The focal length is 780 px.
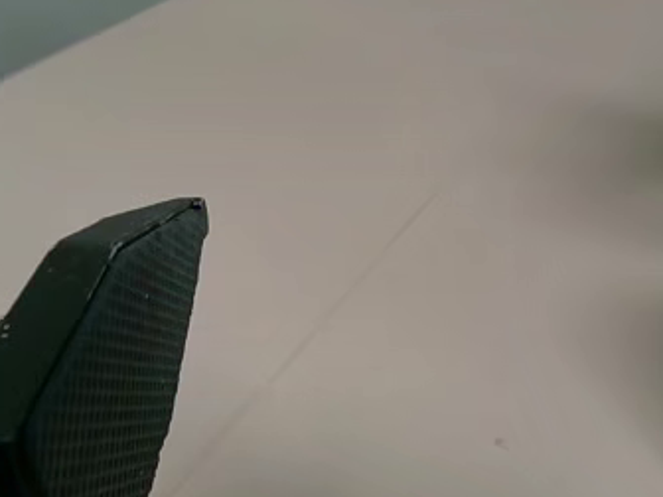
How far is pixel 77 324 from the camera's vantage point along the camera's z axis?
0.07 metres

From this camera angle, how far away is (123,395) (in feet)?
0.25

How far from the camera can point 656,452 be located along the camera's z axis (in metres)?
0.31

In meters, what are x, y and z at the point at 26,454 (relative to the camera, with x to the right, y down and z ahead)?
(-0.023, 0.016, 0.062)

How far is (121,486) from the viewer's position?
0.255 ft

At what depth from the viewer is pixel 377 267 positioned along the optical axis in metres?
0.41

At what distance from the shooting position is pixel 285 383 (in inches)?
14.19

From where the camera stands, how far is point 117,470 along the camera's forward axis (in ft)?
0.25

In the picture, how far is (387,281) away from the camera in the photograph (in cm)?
40.6

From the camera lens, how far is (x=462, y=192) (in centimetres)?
45.7
